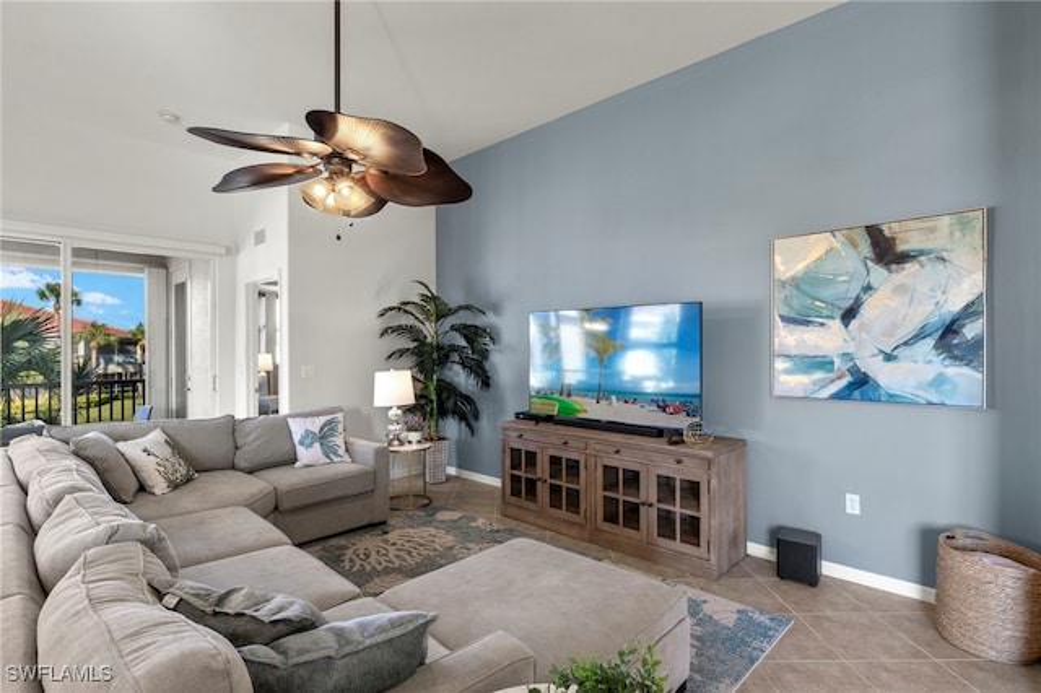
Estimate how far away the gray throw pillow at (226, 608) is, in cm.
110.1
